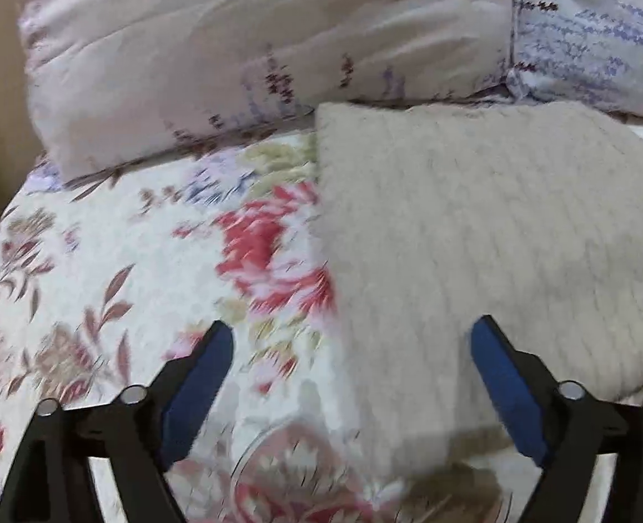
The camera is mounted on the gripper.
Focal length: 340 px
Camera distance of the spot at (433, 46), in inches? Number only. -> 9.1
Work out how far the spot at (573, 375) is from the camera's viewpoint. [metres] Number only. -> 0.104
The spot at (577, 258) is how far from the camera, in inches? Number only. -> 4.8
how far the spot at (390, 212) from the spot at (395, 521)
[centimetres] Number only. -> 14.6
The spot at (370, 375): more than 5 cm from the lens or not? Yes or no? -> Yes.
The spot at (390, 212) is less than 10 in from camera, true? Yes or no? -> Yes.
